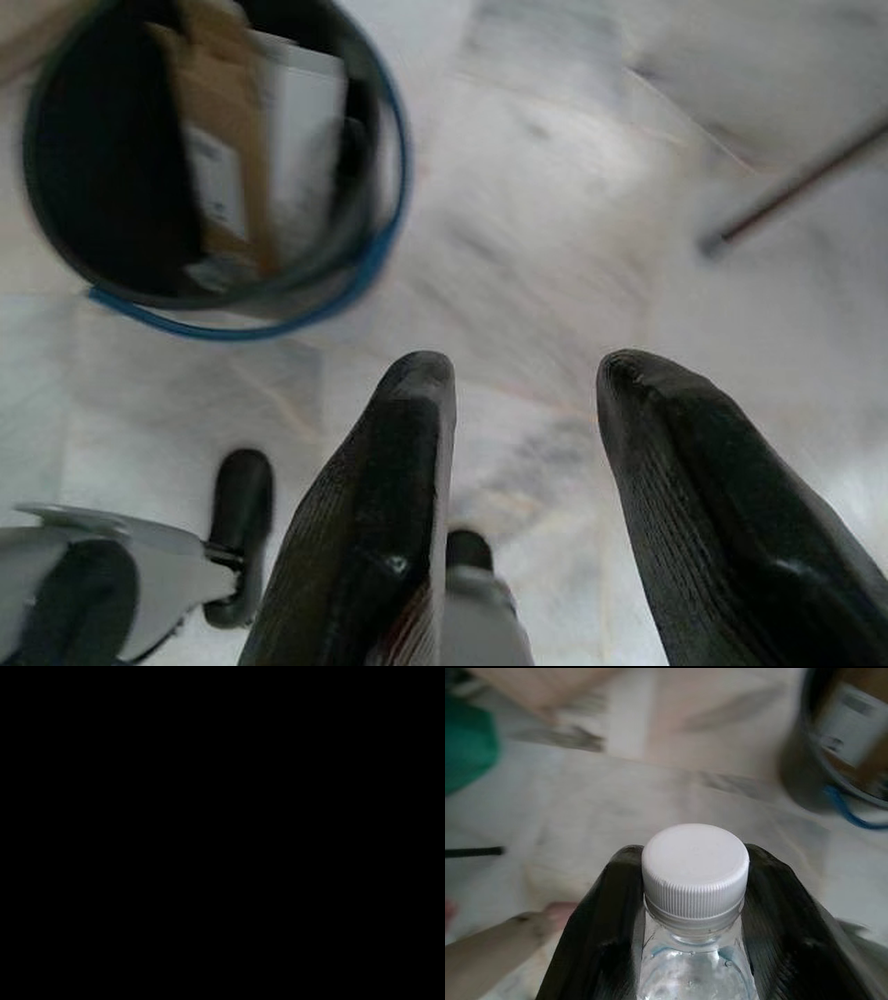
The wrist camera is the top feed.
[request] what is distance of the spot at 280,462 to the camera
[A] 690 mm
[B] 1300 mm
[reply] A
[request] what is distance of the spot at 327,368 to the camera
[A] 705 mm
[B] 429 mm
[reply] A
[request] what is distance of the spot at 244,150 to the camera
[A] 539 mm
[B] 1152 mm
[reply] A
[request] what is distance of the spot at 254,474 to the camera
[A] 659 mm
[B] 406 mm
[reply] A
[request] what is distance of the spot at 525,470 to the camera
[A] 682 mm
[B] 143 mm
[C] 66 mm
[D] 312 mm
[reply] A
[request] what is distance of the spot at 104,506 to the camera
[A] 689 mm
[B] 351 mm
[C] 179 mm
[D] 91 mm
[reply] A
